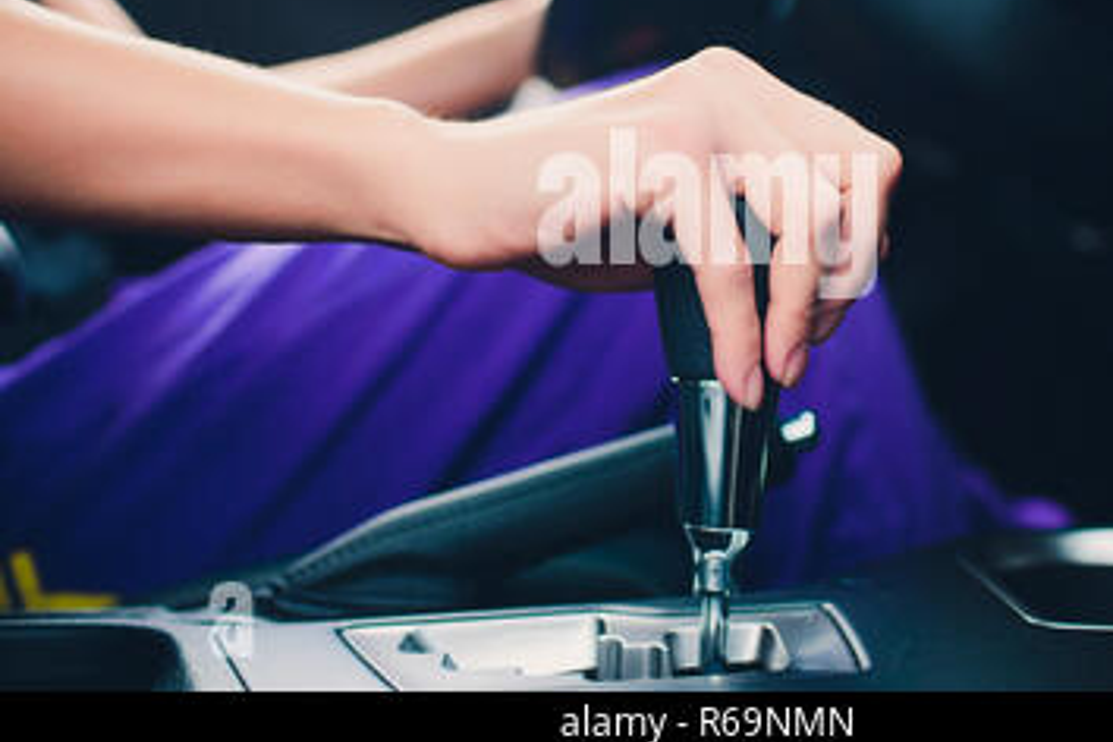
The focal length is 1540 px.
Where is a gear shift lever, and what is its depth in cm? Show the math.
Location: (712, 438)
Edge pixels: (718, 664), (737, 205)
Apparent size = sqrt((737 - 718)^2 + (664 - 205)^2) = 459 px
Real size: about 14.0 cm
Distance from the camera = focal length * real size / apparent size = 1540 * 14.0 / 459 = 47.0 cm
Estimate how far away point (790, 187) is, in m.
0.430
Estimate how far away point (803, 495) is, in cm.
66.7
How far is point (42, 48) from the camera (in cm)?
43.8
